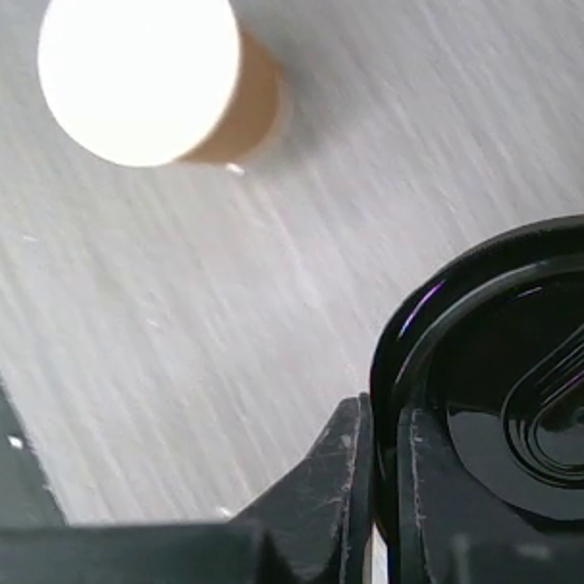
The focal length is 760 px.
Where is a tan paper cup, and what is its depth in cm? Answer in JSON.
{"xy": [155, 78], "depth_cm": 30.8}
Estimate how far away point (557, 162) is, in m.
0.363
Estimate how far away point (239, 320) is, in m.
0.406
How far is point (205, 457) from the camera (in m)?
0.416
